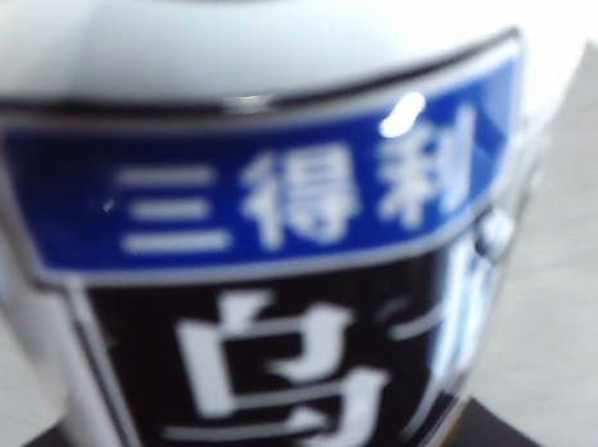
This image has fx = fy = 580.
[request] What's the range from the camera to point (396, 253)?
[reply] approx. 13.7 cm
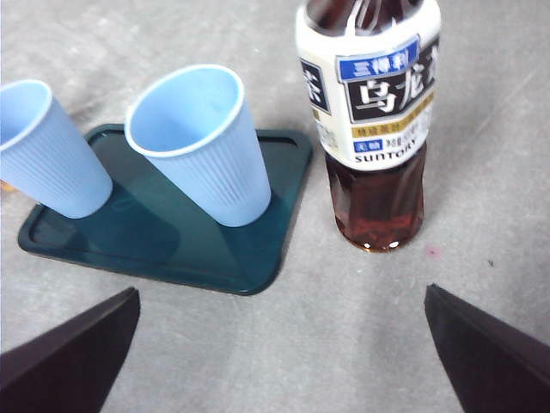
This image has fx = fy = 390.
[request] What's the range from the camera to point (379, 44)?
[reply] approx. 14.8 cm
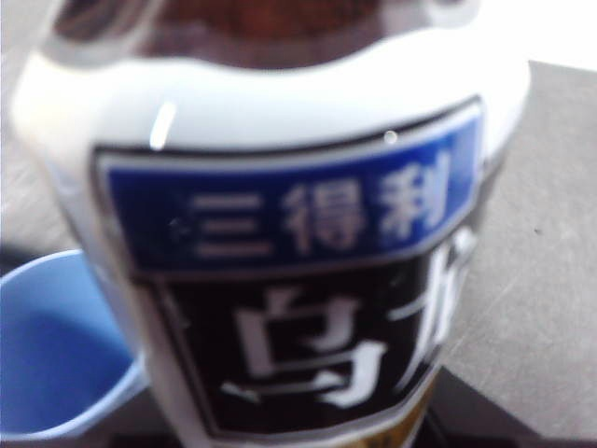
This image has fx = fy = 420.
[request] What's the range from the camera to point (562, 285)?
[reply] approx. 32.4 cm
